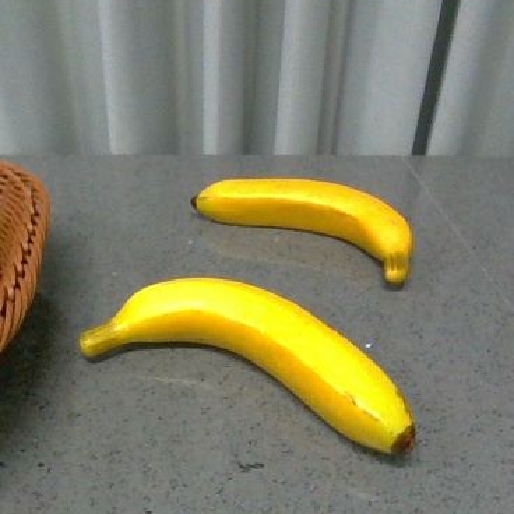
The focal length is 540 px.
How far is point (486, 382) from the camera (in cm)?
32.2
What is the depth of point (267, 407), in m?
0.306
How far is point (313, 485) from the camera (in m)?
0.264
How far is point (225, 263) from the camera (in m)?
0.434
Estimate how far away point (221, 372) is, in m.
0.330
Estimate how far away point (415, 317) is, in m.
0.376
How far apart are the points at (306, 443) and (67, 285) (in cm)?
21.8
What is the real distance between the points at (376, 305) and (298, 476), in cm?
16.5
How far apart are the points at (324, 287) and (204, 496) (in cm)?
20.1
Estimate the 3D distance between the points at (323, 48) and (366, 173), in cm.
15.0
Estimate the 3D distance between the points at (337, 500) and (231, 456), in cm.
5.5
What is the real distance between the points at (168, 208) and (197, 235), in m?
0.060
